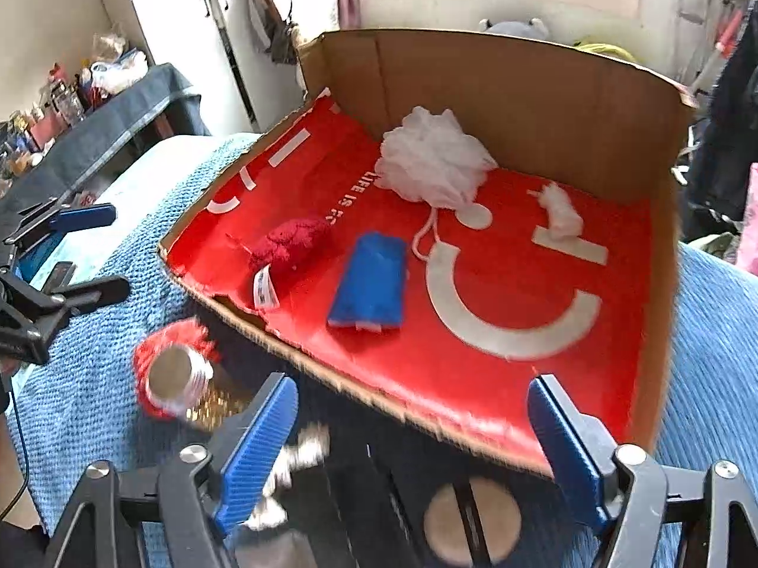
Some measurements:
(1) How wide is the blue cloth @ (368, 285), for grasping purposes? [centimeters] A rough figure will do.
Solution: 5 centimeters.
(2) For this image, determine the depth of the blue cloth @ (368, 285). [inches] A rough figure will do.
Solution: 10 inches.
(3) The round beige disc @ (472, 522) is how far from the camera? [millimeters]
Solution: 169 millimeters.
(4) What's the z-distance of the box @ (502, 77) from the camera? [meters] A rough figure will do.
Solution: 0.27 meters.
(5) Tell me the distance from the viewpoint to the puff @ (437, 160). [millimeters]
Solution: 286 millimeters.
